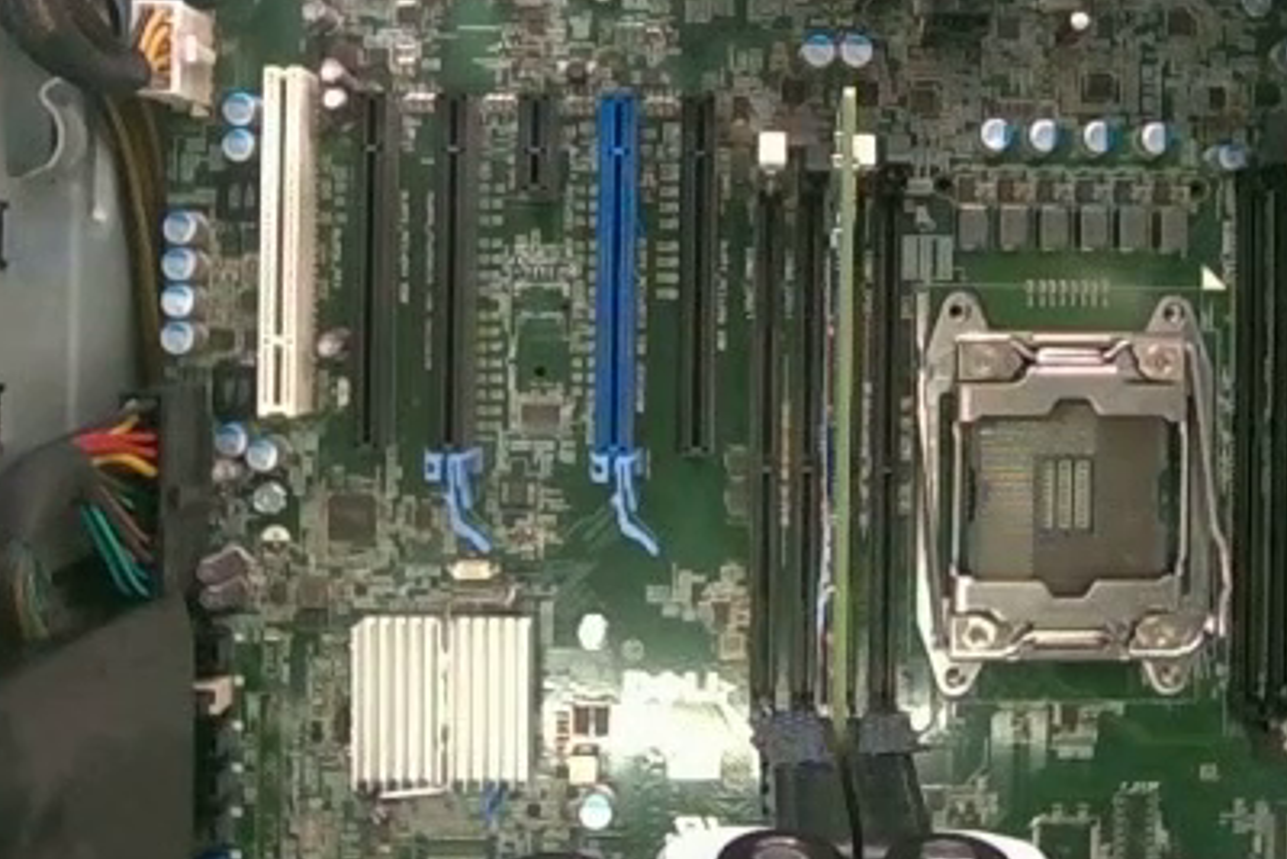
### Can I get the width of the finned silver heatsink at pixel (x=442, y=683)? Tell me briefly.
Approximately 4.5 cm.

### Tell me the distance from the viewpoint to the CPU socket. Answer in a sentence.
The CPU socket sits about 32.5 cm away.

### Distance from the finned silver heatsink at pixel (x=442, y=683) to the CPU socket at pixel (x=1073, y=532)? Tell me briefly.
Around 16.4 cm.

